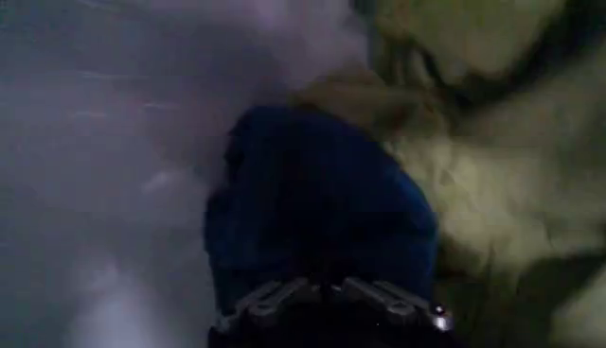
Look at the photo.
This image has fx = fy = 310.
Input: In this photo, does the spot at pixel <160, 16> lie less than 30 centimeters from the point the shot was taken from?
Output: yes
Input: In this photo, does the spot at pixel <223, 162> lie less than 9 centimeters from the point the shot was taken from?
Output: no
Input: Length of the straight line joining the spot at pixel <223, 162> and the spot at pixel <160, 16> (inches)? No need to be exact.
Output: ~3 inches
